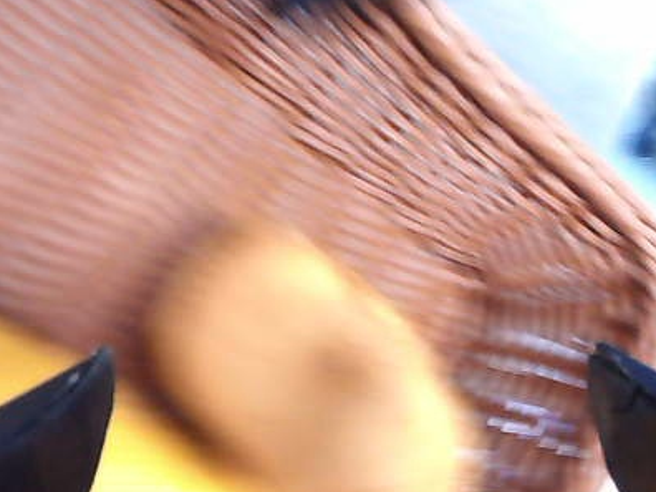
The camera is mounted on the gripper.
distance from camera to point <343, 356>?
22.8 centimeters from the camera.
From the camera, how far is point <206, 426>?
The depth is 21.9 centimeters.
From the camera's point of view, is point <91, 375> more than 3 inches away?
yep
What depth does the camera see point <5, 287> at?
Close to 22.1 centimeters.
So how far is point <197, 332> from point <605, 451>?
That's roughly 13.4 centimeters.
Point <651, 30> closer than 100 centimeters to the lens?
yep
